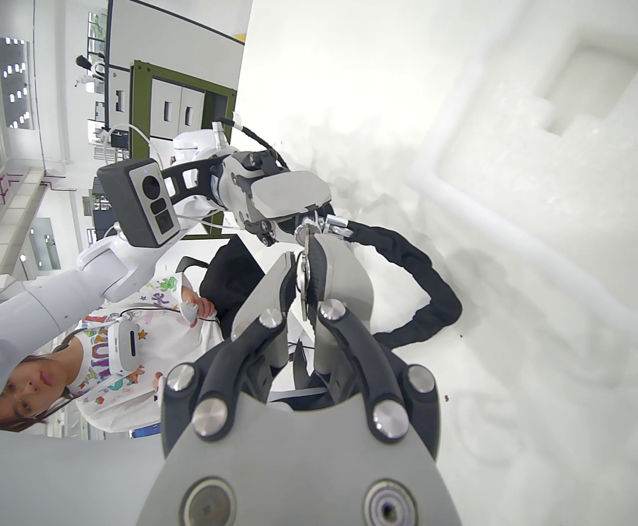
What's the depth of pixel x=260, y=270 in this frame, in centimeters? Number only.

63.7

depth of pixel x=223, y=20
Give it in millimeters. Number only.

1786

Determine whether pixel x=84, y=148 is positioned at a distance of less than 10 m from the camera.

Yes

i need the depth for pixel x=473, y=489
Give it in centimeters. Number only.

21.3

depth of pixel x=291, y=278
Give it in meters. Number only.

0.114

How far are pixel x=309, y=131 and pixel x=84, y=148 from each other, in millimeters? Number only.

6371

